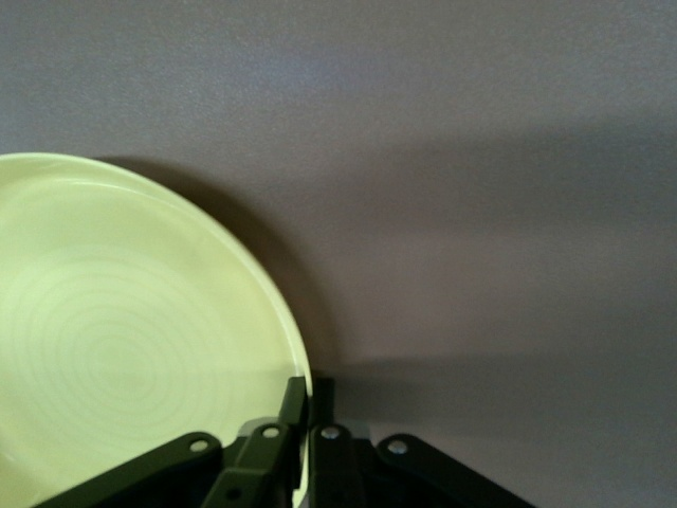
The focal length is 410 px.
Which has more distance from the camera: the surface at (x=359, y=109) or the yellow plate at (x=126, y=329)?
The yellow plate at (x=126, y=329)
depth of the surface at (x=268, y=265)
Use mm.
145 millimetres
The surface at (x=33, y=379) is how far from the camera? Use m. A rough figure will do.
0.18 metres
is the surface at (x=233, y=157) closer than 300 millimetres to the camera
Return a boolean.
True
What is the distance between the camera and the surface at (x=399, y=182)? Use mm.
129 millimetres
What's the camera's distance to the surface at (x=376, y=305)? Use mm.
142 millimetres
